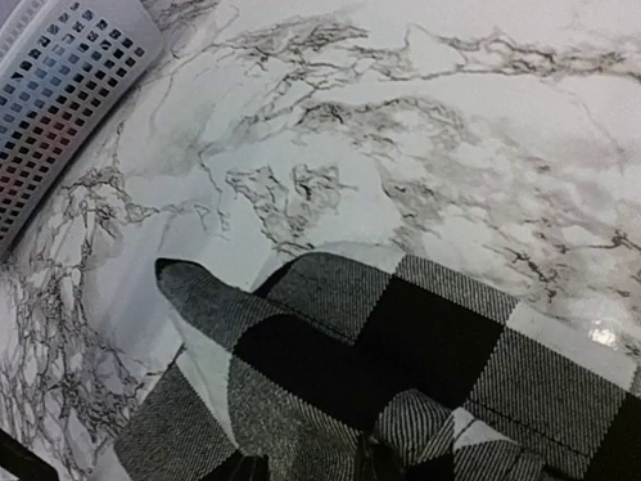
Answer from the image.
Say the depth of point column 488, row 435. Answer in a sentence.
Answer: It's 8.3 centimetres away.
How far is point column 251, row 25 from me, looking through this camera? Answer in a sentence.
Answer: It's 26.7 centimetres away.
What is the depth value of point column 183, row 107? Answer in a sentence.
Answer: That's 26.9 centimetres.
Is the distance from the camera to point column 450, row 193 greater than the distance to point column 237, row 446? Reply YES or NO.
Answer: YES.
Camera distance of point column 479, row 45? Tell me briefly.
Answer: 17.1 centimetres, roughly.
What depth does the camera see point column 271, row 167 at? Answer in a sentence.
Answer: Its depth is about 20.5 centimetres.
